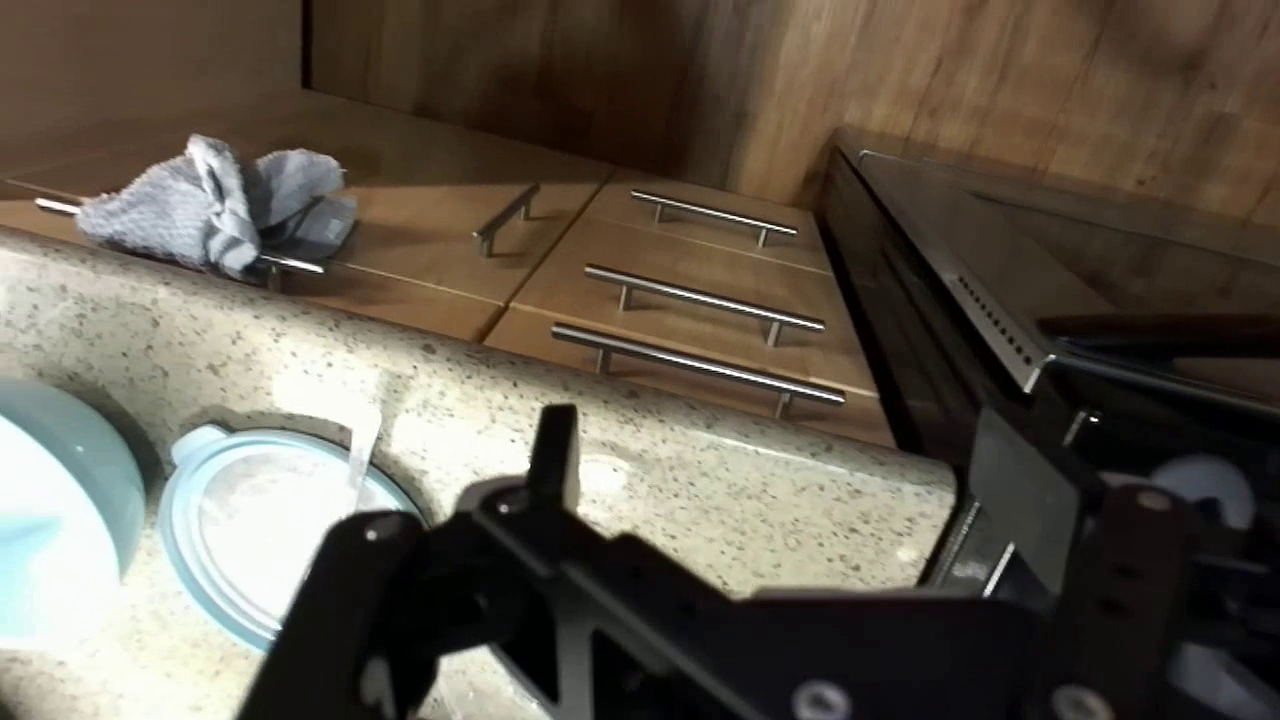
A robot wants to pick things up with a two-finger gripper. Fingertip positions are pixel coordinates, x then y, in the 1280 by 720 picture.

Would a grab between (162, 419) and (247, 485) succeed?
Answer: Yes

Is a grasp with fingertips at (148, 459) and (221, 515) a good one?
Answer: Yes

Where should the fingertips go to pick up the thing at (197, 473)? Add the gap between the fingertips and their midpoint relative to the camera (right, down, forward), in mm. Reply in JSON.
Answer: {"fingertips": [[169, 429], [237, 480]], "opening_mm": 51, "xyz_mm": [-280, 60, 467]}

